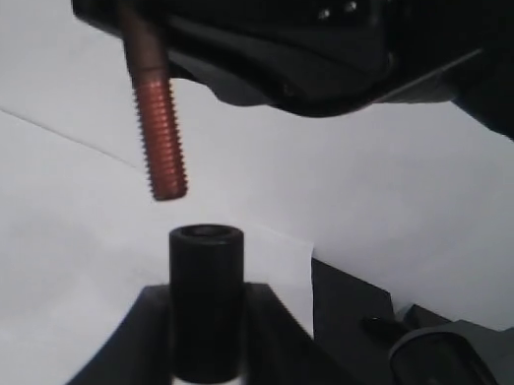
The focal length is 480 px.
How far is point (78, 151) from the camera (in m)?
0.725
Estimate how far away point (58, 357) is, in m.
0.440
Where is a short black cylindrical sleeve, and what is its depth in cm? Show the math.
Position in the image: (206, 266)
Endpoints: (206, 224), (209, 384)
Size in the image = sqrt((209 - 206)^2 + (384 - 224)^2) = 160 px
Real size ≈ 3.5 cm
Depth = focal length * real size / size in the image = 480 * 3.5 / 160 = 10.5 cm
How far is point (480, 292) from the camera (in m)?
0.672
